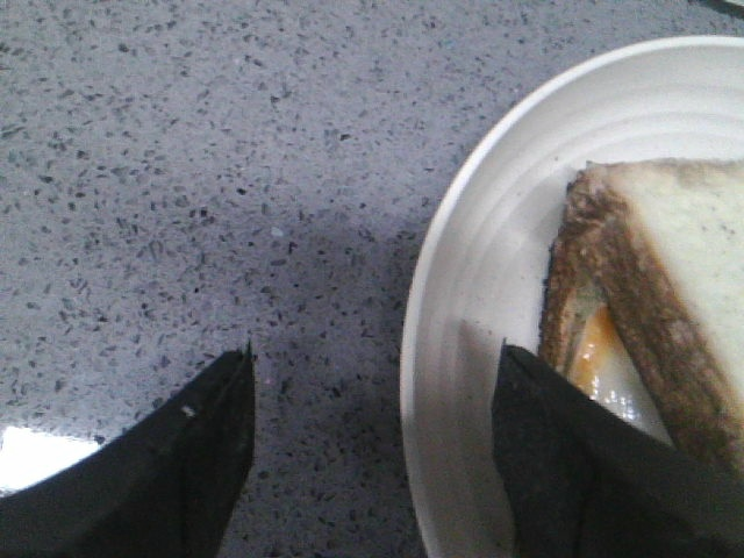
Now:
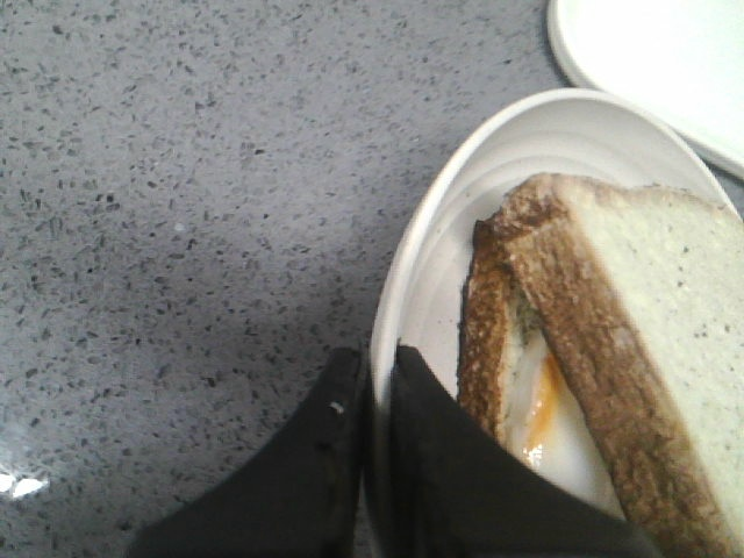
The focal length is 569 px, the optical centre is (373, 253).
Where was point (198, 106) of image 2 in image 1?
[273, 100]
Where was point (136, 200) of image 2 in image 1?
[229, 210]
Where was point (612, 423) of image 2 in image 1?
moved
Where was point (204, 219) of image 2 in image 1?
[299, 219]
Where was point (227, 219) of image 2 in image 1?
[323, 215]
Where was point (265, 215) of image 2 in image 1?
[362, 205]
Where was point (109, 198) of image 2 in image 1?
[203, 212]
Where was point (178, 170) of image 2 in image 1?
[265, 171]
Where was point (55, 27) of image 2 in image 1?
[120, 45]
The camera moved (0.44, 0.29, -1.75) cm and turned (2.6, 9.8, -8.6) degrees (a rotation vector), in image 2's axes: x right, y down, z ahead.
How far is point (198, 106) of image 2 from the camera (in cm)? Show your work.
In image 1: (273, 100)
Lens distortion: small
Without the rotation = (273, 100) rotated by (-2.6, -9.8, 8.6) degrees = (194, 100)
Shift in y = 100 − 106 = -6 px, too small to triangulate
Depth by eye ≈ 17.9 cm
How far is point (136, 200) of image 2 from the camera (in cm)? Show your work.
In image 1: (229, 210)
Lens distortion: small
Without the rotation = (229, 210) rotated by (-2.6, -9.8, 8.6) degrees = (127, 204)
Shift in x = 127 − 136 = -9 px, too small to triangulate
Depth by eye ≈ 16.6 cm
